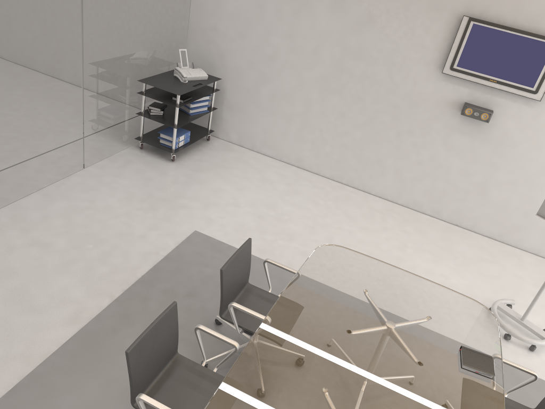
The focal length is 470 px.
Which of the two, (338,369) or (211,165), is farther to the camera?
(211,165)

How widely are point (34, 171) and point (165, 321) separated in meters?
2.76

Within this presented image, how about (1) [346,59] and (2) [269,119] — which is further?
(2) [269,119]

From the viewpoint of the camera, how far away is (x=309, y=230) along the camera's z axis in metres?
4.99

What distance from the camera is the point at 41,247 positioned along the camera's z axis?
12.9 feet

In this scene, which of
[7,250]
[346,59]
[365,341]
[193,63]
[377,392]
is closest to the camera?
[377,392]

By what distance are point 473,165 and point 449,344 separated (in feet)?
10.1

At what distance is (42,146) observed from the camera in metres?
4.48

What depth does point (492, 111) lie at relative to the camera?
16.4 ft

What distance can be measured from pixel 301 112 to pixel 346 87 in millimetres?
657

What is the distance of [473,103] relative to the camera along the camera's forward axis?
5.09m

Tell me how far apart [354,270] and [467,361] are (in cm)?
92

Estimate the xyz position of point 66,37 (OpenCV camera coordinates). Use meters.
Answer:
(-1.86, -1.51, 4.27)

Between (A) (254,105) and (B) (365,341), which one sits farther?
(A) (254,105)

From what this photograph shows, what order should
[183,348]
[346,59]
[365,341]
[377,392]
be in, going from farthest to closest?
[346,59] → [183,348] → [365,341] → [377,392]

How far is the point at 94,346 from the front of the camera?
10.5ft

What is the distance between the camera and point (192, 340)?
3416 millimetres

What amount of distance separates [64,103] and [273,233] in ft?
7.85

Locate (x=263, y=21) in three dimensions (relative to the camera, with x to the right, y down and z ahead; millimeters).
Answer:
(-105, -2179, 5627)

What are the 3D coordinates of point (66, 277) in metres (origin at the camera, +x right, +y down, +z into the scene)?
(-1.62, 0.58, 3.71)

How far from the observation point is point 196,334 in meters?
2.71

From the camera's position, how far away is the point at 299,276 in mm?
3131

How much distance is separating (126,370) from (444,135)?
4.12 m
